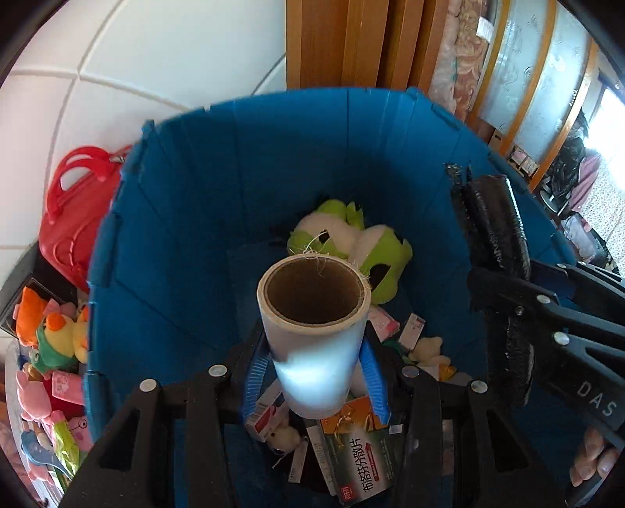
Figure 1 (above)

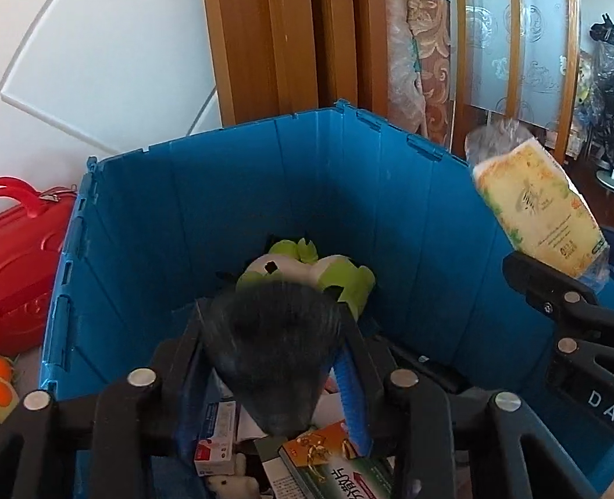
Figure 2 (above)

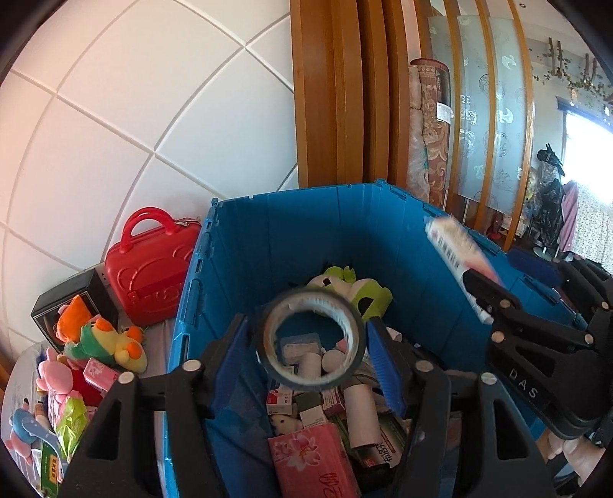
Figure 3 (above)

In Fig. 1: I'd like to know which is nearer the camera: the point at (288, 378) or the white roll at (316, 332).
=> The white roll at (316, 332), it seems.
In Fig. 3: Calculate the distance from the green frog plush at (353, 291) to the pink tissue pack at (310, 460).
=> My estimate is 33.9cm.
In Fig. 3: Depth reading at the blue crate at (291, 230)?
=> Somewhere near 54.0cm.
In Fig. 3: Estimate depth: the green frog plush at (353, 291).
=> The camera is 47.9cm from the green frog plush at (353, 291).
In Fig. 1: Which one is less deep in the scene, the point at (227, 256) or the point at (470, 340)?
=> The point at (470, 340) is nearer.
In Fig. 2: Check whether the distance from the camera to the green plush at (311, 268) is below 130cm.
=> Yes.
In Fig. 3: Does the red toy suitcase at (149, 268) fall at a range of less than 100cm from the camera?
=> Yes.
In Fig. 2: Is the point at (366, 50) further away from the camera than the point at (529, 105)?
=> No.
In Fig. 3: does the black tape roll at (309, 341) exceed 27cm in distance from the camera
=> Yes.
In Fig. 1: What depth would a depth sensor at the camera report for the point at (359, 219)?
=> Around 38.8cm.
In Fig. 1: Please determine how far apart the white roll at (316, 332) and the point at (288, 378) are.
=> Best guess: 4.6cm.
